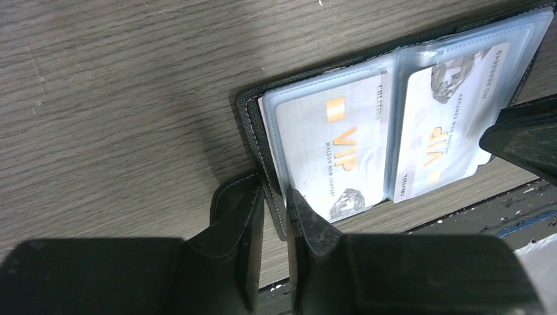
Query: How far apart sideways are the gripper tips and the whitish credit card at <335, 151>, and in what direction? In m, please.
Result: right 0.031 metres
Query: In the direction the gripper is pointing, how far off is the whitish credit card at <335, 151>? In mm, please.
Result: approx. 11 millimetres
